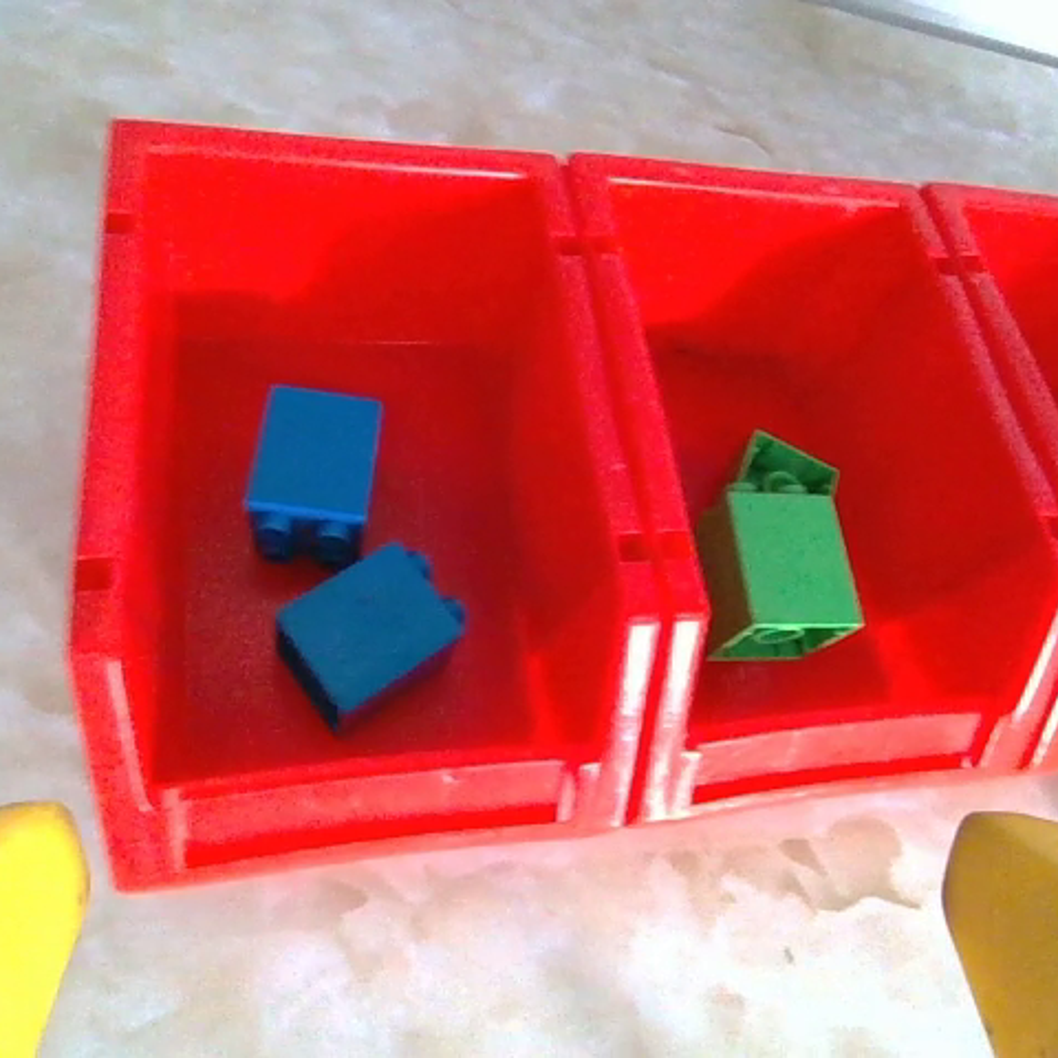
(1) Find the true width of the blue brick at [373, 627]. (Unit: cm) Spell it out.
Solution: four centimetres
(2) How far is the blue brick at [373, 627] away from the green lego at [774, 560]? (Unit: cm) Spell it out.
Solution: eleven centimetres
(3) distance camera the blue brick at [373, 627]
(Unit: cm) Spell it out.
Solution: twenty-two centimetres
